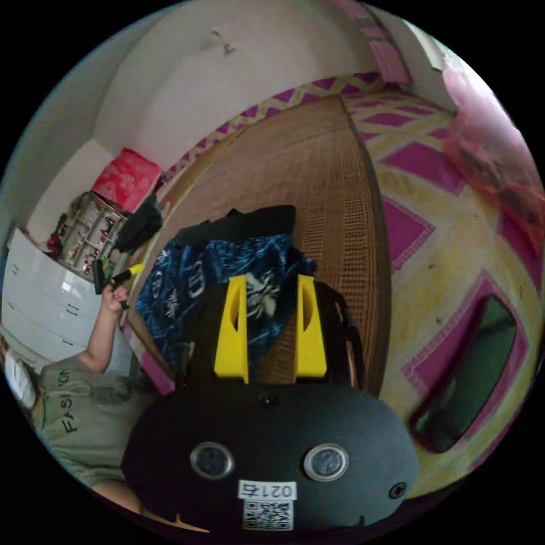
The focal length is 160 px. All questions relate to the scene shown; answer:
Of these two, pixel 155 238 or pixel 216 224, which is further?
pixel 155 238

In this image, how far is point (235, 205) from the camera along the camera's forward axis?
47.7cm

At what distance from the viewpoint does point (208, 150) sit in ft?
5.165

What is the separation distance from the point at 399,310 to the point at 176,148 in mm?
3047

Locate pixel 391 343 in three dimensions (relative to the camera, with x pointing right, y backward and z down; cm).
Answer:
(16.7, -18.2, 9.4)

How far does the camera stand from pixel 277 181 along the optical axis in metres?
0.432

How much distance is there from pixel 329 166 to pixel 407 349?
1.511 ft

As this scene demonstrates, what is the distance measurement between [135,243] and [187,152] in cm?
202.7

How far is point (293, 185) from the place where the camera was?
39.2 centimetres

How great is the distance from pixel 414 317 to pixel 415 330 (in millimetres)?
19

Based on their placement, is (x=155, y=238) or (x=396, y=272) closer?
(x=396, y=272)

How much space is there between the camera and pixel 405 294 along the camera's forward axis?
0.636 ft

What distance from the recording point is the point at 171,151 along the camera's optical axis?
175.9 cm

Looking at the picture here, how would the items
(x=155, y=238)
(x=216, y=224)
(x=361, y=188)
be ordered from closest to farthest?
(x=361, y=188) → (x=216, y=224) → (x=155, y=238)

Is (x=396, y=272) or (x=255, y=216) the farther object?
(x=255, y=216)

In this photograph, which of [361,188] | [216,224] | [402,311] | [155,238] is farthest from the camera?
[155,238]

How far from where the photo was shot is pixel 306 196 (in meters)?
0.358

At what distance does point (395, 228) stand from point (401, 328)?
0.174 meters

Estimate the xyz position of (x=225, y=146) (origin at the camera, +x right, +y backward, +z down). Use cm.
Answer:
(-44.9, -113.1, -118.6)

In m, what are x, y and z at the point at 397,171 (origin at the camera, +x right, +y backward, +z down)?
(0.298, -0.269, -0.256)

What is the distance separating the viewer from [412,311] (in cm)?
18.0

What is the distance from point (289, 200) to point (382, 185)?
0.225 meters

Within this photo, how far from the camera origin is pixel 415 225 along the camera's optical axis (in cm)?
21.7
